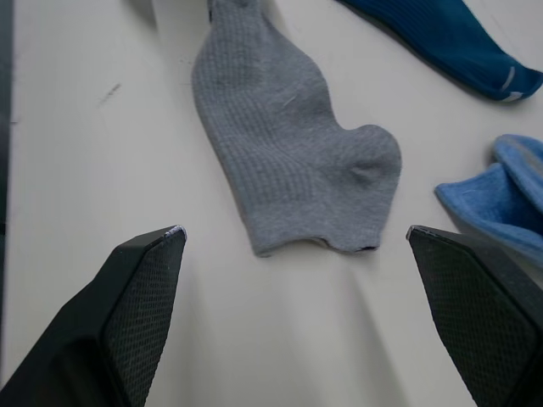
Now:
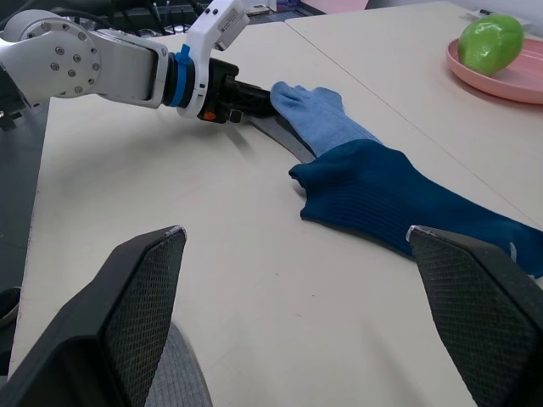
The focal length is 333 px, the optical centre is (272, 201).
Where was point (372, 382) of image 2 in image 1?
[370, 122]
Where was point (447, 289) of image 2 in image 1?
on the gripper
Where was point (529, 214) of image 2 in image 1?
[525, 54]
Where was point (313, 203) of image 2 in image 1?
out of view
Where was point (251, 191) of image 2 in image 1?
out of view
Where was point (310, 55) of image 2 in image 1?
out of view
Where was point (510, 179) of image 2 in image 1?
[520, 23]
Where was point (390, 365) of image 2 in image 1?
[388, 116]
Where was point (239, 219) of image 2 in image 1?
out of view
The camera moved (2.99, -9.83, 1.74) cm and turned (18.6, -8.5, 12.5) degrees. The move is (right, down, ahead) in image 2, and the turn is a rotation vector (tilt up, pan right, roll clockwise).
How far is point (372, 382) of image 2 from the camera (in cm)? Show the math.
Match in image 1: (370, 122)
Lens distortion: small
Corrected for the turn = (370, 122) rotated by (-18.6, 8.5, -12.5) degrees = (414, 205)
Disparity in y = 205 - 382 = -177 px
Pixels from centre = 205 - 201 = 4 px
Depth = (focal length * move down - pixels from centre * move ahead) / disparity = (333 * (-9.83) - 4 * 1.74) / (-177) = (-3273.39 - 6.96) / (-177) = -3280.35 / (-177) = 18.5 cm
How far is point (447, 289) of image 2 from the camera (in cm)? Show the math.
Match in image 1: it moves with the camera, so can't triangulate
Depth by eye ≈ 8.2 cm
